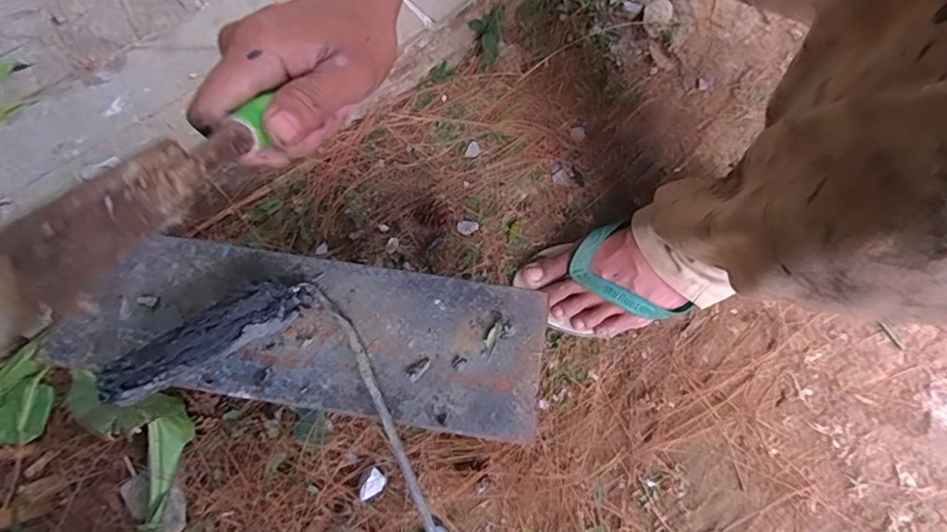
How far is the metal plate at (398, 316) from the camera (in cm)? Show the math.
Opposite edges: (81, 299), (539, 378)
Real size ~ 31.3 cm
Apparent size = sqrt((539 - 81)**2 + (378 - 299)**2) = 465 px
Focal length ~ 500 px
Depth = focal length * real size / apparent size = 500 * 31.3 / 465 = 33.7 cm
